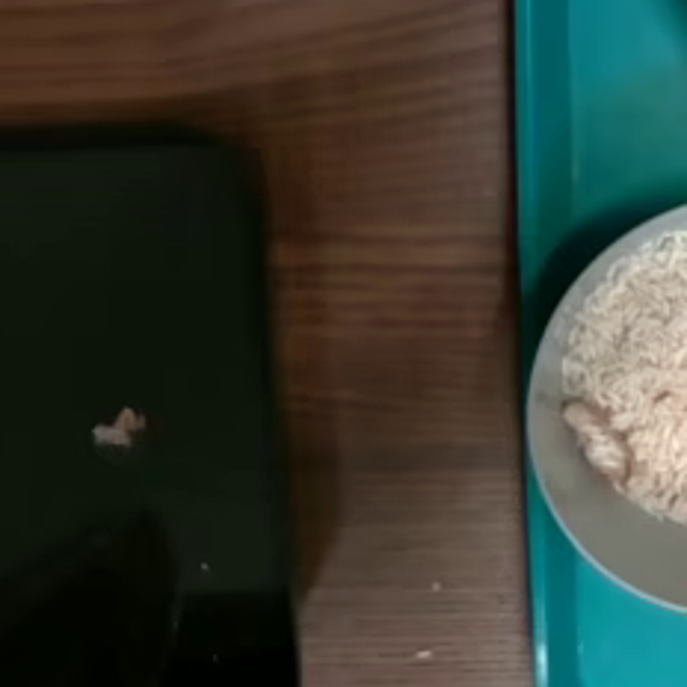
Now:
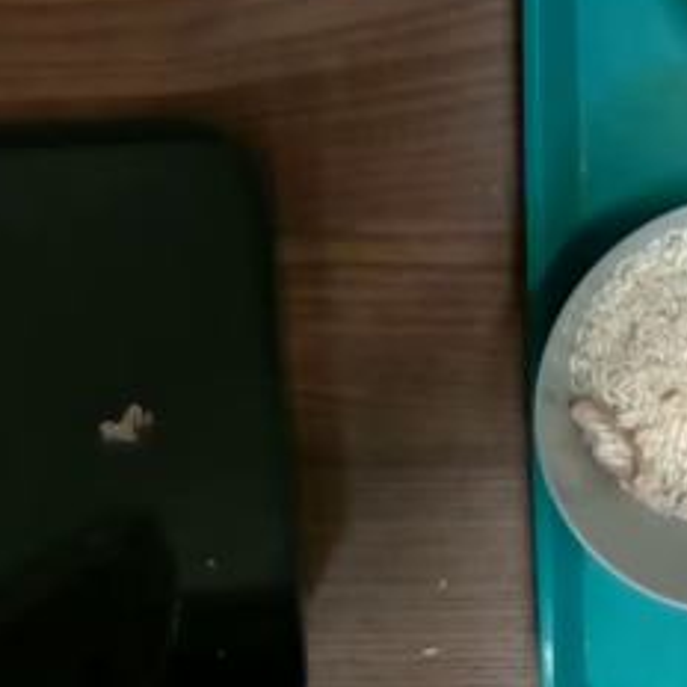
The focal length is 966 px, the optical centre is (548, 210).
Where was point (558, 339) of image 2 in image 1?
[550, 341]
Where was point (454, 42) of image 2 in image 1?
[447, 45]
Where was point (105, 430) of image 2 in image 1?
[97, 434]
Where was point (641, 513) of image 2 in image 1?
[634, 515]
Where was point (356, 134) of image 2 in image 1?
[349, 137]
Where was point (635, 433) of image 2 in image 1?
[627, 435]
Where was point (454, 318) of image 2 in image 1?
[447, 320]
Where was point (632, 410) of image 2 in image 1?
[624, 412]
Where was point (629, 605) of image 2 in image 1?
[622, 607]
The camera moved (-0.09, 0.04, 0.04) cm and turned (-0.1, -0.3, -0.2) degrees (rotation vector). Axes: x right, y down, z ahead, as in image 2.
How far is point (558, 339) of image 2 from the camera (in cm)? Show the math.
In image 1: (550, 341)
Lens distortion: small
With the camera's turn undone = (550, 341) rotated by (0.1, 0.3, 0.2) degrees = (555, 339)
Disparity in x = 555 - 558 = -3 px, too small to triangulate
Depth by eye ≈ 27.3 cm
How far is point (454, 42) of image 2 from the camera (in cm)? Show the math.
In image 1: (447, 45)
Lens distortion: small
With the camera's turn undone = (447, 45) rotated by (0.1, 0.3, 0.2) degrees = (453, 43)
Disparity in x = 453 - 454 = -1 px, too small to triangulate
Depth by eye ≈ 29.2 cm
